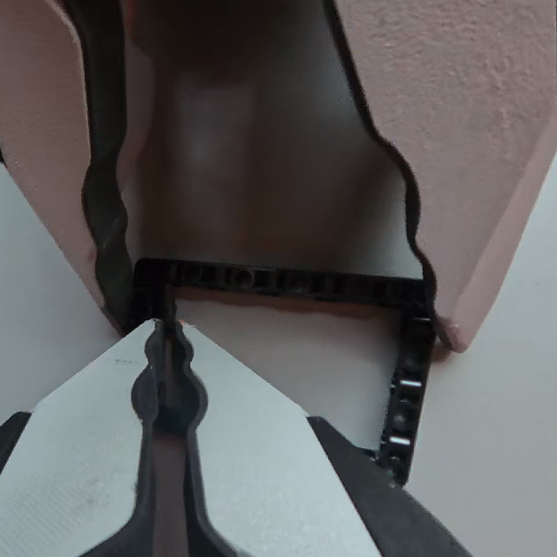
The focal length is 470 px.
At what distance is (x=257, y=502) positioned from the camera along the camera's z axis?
7.2 centimetres

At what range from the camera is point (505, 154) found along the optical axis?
9.1 centimetres

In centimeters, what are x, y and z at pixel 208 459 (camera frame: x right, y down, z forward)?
(-1.3, 3.3, 8.0)

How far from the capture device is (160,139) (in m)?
0.158

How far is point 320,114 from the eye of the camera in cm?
14.9

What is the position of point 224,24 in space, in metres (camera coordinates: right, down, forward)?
(-0.020, -0.072, 0.158)

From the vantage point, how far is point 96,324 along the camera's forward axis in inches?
6.17

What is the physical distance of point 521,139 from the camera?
0.293 feet

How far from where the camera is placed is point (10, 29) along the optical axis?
87mm

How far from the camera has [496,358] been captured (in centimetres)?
13.5

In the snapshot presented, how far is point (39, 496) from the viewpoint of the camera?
0.064 meters

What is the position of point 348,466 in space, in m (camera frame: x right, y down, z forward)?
(0.012, 0.035, 0.084)
